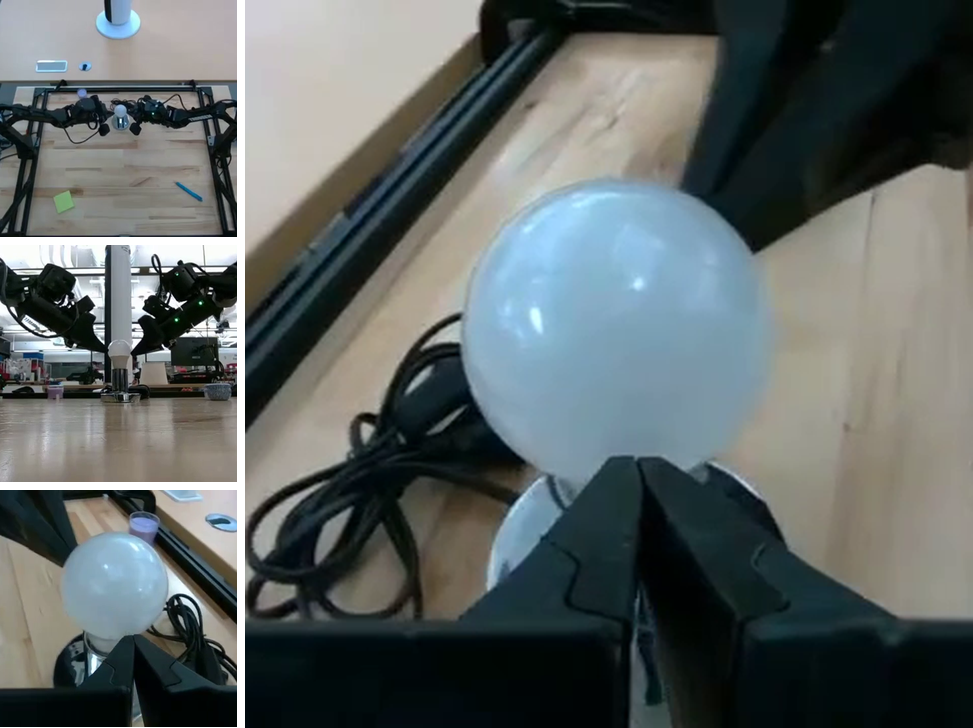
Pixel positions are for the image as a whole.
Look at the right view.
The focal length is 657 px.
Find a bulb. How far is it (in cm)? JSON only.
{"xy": [614, 322], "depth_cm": 11.3}
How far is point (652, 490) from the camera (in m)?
0.090
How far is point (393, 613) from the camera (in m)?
0.223
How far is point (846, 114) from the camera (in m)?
0.141
